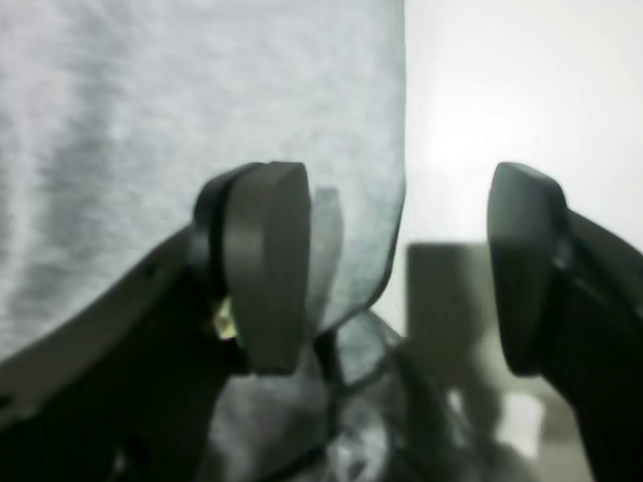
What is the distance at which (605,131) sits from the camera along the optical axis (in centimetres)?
12.6

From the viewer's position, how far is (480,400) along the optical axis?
0.14m

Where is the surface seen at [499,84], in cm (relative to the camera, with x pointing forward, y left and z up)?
(13.5, -5.1, 4.5)

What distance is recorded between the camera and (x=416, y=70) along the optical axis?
0.14m

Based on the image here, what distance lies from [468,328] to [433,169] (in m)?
0.05

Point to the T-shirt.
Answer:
[113, 81]

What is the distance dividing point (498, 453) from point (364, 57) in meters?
0.12

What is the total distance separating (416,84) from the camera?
0.470ft

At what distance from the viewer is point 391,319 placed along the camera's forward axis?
14.1 centimetres

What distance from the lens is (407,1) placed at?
144mm

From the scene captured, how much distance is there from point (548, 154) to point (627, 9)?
0.05 meters

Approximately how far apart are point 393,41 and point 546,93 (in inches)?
1.87

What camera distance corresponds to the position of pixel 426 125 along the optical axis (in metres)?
0.14

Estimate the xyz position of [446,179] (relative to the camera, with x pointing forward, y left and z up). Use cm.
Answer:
(14.1, -3.6, 1.8)

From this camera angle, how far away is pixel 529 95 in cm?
13.3
